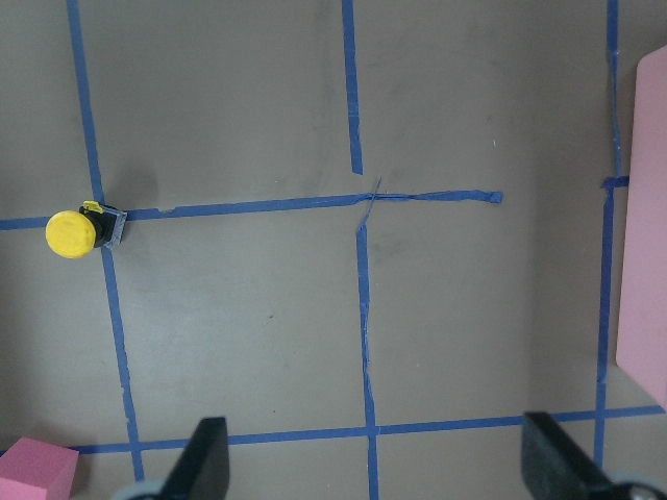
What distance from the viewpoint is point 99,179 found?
449mm

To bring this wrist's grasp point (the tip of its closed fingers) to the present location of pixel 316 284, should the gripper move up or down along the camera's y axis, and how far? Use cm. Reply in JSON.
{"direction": "up", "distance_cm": 2.6}

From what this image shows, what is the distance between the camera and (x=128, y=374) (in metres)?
0.481

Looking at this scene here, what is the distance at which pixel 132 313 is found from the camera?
18.52 inches

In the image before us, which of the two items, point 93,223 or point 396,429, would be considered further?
point 396,429

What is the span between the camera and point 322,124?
0.441 metres

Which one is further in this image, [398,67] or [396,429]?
[396,429]

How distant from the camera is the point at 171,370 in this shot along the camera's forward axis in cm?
48.0

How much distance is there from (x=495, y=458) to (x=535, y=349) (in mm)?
123

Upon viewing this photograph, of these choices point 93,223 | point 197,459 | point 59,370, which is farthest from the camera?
point 59,370

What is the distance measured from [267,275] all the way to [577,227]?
299mm

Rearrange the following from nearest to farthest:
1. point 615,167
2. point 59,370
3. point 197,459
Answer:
point 197,459 < point 615,167 < point 59,370

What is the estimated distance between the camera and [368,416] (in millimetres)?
490

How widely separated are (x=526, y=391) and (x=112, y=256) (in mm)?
428

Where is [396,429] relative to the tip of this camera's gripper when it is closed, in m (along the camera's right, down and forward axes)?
(0.051, 0.123, 0.332)

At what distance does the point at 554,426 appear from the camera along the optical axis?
5.23 inches

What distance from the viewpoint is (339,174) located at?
0.449 meters

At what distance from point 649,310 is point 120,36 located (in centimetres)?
52.4

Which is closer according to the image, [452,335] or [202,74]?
[202,74]

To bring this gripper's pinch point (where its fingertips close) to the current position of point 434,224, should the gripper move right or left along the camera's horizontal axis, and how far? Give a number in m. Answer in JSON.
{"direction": "right", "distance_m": 0.082}

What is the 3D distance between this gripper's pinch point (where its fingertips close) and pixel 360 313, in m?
0.312

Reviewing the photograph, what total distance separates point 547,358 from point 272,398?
0.277 metres

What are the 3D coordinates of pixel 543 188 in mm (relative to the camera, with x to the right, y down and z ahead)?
(195, -60, 453)

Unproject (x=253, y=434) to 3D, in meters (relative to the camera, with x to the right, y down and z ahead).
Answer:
(-0.082, 0.187, 0.493)

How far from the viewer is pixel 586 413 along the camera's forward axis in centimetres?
49.0

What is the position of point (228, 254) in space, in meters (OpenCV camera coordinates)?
(-0.101, 0.003, 0.461)

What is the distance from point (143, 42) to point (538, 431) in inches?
17.32
